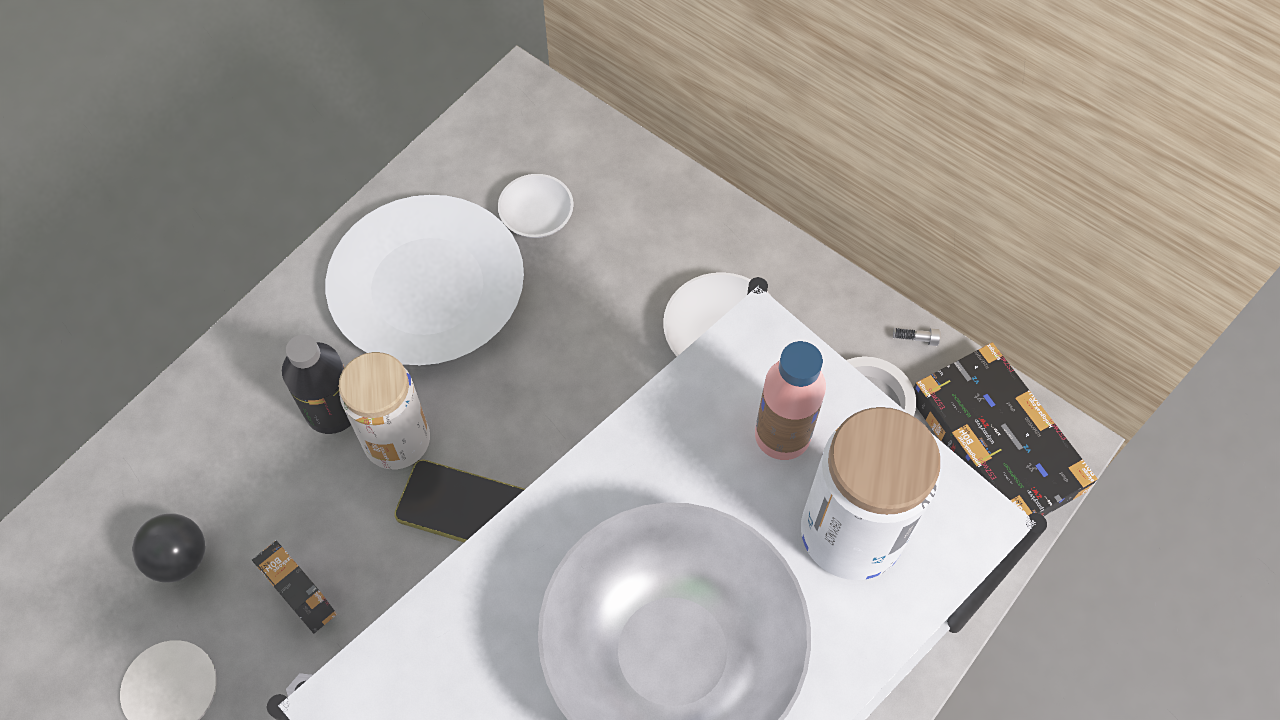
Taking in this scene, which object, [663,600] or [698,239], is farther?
[698,239]

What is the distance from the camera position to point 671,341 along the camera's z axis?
1.361 m

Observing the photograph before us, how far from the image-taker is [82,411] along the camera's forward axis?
7.547 ft

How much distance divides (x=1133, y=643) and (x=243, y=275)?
171.4 cm

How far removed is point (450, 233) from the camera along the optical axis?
1.442 m

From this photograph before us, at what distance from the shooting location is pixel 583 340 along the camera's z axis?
138.9 cm

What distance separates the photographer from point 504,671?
3.072 feet

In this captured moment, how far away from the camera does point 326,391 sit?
1.259m

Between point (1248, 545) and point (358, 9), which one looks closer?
point (1248, 545)

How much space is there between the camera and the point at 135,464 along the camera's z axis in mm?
1322

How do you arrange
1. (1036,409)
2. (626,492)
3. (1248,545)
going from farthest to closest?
1. (1248,545)
2. (1036,409)
3. (626,492)

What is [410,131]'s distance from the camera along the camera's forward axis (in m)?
2.583

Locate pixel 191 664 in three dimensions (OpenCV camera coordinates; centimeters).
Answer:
(-42.8, 29.0, 122.4)

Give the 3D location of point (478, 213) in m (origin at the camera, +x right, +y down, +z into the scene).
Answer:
(-0.181, -0.164, 1.439)

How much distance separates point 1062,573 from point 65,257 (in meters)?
1.913

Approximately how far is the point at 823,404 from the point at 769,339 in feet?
0.236

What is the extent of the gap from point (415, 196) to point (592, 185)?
0.202m
